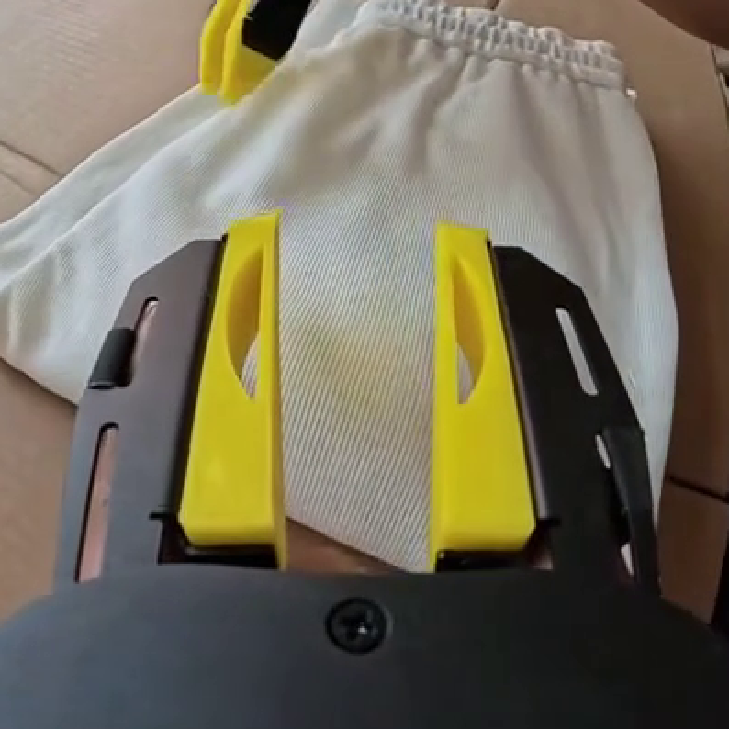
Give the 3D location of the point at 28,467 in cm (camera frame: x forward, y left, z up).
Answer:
(27.3, 19.7, -7.2)

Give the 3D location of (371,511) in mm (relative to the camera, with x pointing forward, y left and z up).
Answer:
(272, -4, -77)

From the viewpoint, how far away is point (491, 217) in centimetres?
31.6

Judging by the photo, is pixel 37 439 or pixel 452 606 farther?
pixel 37 439

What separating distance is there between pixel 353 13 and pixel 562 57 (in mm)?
203

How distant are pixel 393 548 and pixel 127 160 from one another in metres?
0.321

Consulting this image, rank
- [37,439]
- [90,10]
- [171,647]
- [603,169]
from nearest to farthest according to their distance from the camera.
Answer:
1. [171,647]
2. [37,439]
3. [603,169]
4. [90,10]

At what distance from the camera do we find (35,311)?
275 millimetres

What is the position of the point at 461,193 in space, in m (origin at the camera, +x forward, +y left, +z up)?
(0.322, -0.065, 0.110)

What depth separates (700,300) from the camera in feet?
1.208

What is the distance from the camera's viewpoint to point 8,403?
285 mm

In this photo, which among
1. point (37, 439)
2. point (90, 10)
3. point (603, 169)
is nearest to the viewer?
point (37, 439)

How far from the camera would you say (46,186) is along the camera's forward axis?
0.349 meters

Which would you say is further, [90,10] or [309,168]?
[90,10]

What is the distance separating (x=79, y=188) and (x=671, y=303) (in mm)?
421

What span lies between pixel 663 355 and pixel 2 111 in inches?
23.09

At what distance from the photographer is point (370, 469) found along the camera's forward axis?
0.906ft

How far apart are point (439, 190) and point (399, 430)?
158mm

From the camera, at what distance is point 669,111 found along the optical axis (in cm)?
46.5

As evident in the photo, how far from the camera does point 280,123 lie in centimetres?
33.4

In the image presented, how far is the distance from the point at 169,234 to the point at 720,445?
0.397 meters

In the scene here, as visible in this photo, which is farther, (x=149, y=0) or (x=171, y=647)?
(x=149, y=0)

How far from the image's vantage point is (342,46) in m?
0.363
